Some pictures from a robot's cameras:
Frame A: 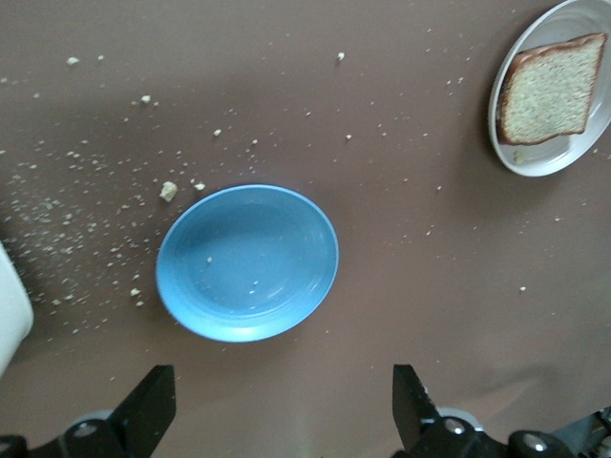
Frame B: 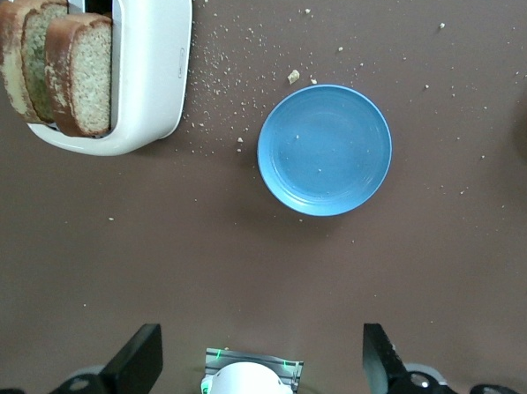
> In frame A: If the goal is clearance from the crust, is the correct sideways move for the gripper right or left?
left
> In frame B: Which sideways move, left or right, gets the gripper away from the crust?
right
